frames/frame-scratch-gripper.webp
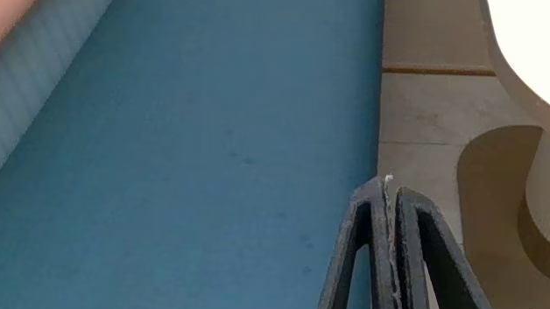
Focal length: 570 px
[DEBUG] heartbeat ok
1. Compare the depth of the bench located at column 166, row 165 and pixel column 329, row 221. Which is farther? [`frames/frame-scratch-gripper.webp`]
the bench located at column 166, row 165
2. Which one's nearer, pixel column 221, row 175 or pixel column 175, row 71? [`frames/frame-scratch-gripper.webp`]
pixel column 221, row 175
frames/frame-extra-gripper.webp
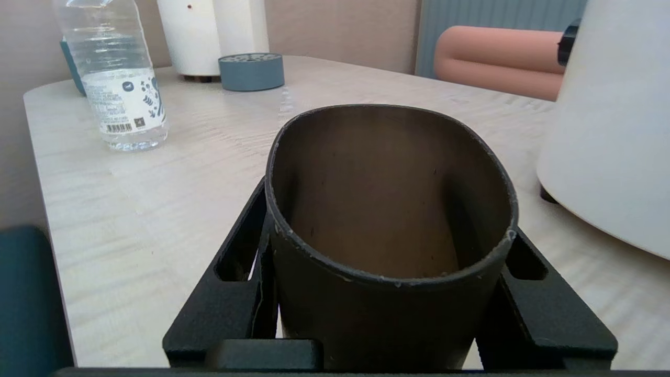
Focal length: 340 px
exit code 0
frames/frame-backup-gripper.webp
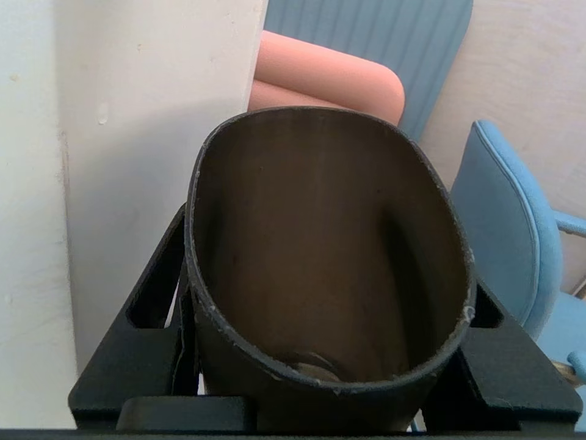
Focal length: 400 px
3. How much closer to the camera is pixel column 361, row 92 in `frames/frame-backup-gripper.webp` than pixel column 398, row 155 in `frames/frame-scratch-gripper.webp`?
49 cm
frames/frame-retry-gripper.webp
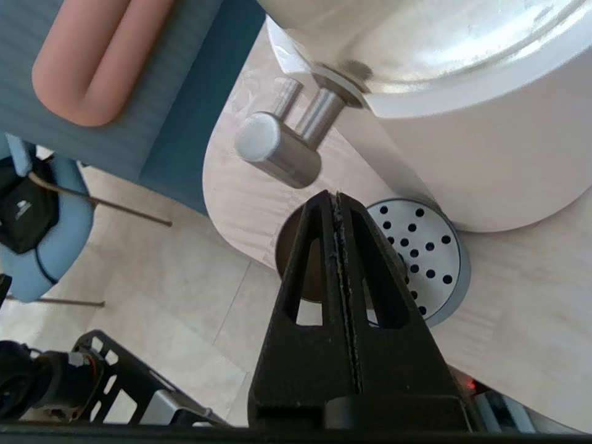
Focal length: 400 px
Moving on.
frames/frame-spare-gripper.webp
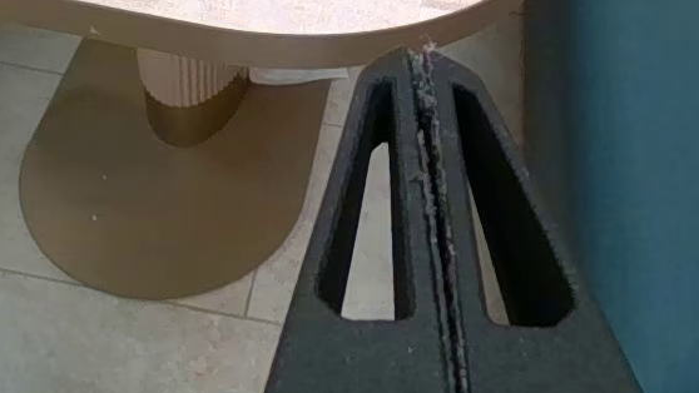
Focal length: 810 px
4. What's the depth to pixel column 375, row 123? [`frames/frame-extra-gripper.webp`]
about 12 cm
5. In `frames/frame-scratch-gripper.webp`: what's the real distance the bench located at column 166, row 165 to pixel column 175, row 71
about 23 cm
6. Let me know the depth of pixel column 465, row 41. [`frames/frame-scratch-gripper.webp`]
about 166 cm
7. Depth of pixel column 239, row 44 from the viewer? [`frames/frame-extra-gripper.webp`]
about 77 cm
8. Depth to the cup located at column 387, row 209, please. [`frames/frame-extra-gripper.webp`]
about 14 cm
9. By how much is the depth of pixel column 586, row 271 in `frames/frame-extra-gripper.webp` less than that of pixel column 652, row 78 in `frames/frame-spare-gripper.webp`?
48 cm
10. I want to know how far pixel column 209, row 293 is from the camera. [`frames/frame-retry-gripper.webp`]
about 153 cm
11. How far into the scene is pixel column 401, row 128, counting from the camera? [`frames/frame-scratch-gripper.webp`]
about 157 cm
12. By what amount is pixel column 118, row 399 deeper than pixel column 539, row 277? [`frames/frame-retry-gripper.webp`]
about 30 cm
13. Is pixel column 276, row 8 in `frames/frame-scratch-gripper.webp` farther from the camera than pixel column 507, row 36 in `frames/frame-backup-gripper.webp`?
yes
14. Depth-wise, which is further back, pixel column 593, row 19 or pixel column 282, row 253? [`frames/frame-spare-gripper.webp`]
pixel column 282, row 253
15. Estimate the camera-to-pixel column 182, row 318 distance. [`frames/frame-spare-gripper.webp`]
about 102 cm
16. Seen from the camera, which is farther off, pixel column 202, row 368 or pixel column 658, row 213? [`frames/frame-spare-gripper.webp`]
pixel column 202, row 368
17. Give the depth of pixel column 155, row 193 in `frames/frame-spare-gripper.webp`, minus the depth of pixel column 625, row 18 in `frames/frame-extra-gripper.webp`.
93 cm
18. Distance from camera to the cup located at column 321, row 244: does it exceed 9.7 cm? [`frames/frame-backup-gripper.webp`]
yes
